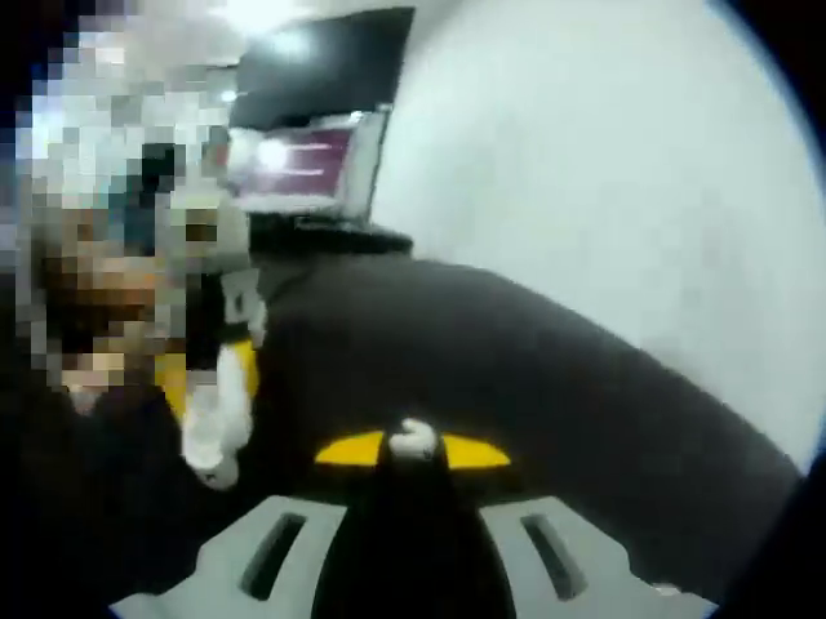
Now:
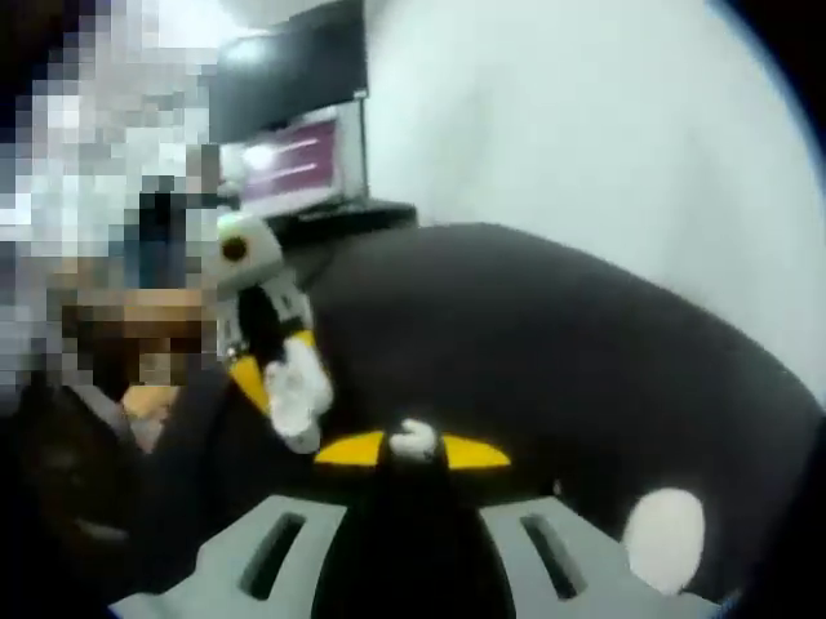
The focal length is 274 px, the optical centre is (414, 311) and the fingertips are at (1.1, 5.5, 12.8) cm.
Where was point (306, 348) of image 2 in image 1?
[238, 364]
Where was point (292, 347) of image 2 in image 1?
[224, 359]
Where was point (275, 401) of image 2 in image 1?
[191, 422]
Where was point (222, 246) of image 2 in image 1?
[186, 222]
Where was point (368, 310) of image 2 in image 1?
[335, 330]
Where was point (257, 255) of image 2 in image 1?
[222, 242]
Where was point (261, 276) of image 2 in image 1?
[221, 266]
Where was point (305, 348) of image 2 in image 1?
[237, 364]
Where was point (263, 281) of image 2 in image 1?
[223, 274]
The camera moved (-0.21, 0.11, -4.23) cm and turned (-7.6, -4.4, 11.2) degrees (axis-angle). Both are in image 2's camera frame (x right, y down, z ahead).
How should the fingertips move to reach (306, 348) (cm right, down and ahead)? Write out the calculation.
Same point in image 1: (238, 364)
Lens distortion: too large to triangulate
Depth ≈ 14.9 cm
Right of the camera ≈ -6.2 cm
Down from the camera ≈ 2.1 cm
From the fingertips = (right, down, depth) - fingertips = (-6.2, 2.1, 14.9) - (1.1, 5.5, 12.8) = (-7.3, -3.4, 2.1) cm
Would the fingertips close on that exact spot? no
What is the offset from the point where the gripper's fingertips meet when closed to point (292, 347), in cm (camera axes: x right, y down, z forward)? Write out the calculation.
Same point in image 1: (224, 359)
Lens distortion: too large to triangulate
Depth ≈ 15.0 cm
Right of the camera ≈ -7.2 cm
Down from the camera ≈ 2.1 cm
From the fingertips = (right, down, depth) - fingertips = (-7.2, 2.1, 15.0) - (1.1, 5.5, 12.8) = (-8.3, -3.4, 2.2) cm
Would the fingertips close on that exact spot? no
